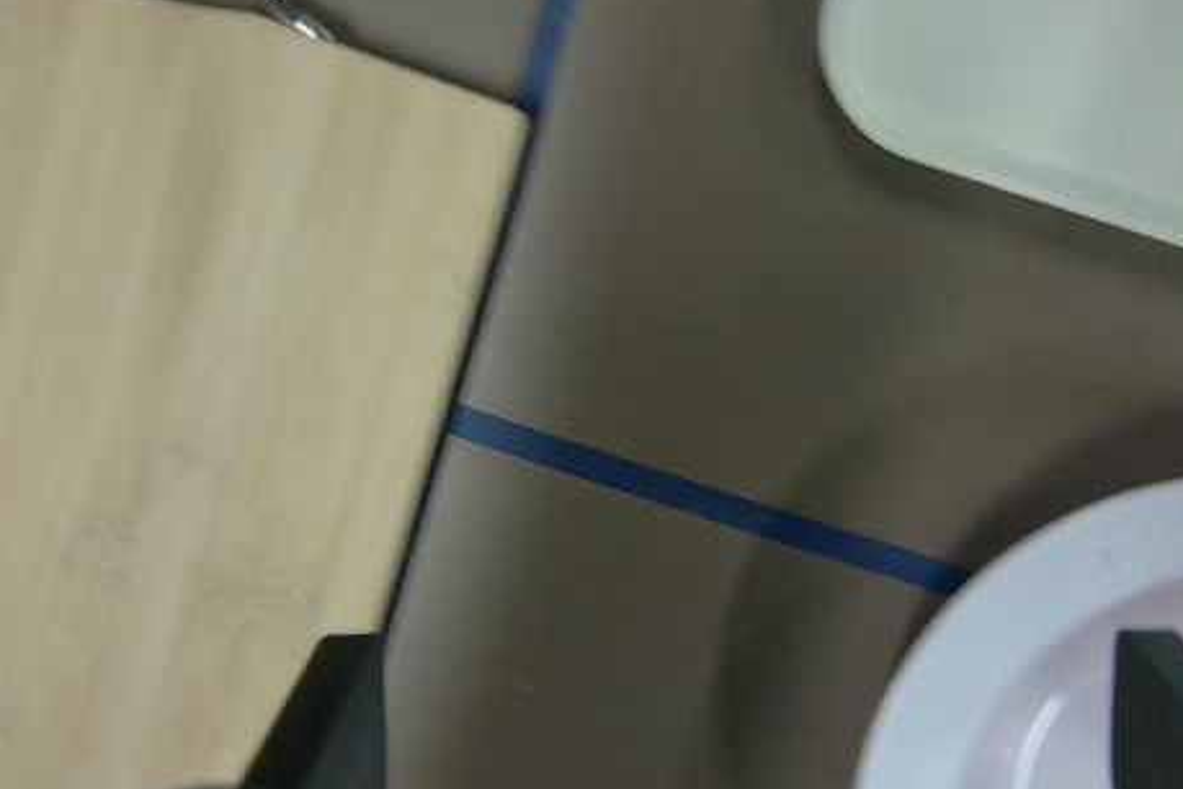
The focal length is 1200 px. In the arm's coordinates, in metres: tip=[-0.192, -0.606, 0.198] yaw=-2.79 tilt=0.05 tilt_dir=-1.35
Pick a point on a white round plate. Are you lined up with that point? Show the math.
White round plate: at (983, 759)
Spot straight below the gripper: (686, 383)
Gap right in the image ≈ 0.084 m
Gap up in the image ≈ -0.110 m
Image right, in the arm's axes = (cos(yaw), sin(yaw)) = (cos(-2.79), sin(-2.79)) = (-0.939, -0.344)
Image up, in the arm's axes = (-sin(yaw), cos(yaw)) = (0.344, -0.939)
Move = gap right × image right + gap up × image up = 0.084 × (-0.939, -0.344) + (-0.110) × (0.344, -0.939) = (-0.117, 0.074) m
Goal = tip + move = (-0.192, -0.606) + (-0.117, 0.074) = (-0.309, -0.532) m
Distance to move = √((-0.117)² + 0.074²) = 0.138 m
Lined up (within 0.02 m)? 0.138 ≥ 0.02, so no
